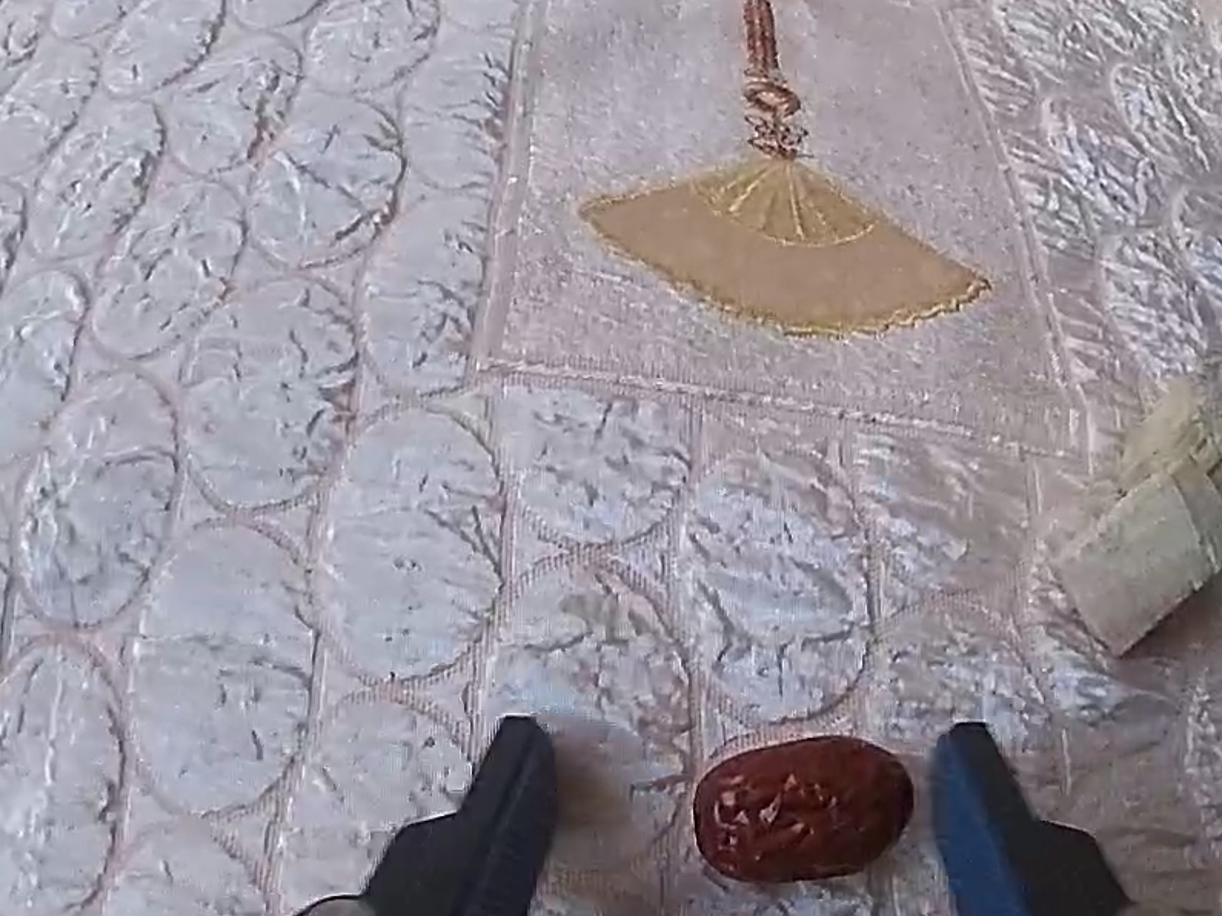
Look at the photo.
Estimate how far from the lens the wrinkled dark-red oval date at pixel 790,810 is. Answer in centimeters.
Depth: 11.4 cm.
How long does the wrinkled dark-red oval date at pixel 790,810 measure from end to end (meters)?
It's about 0.029 m long.
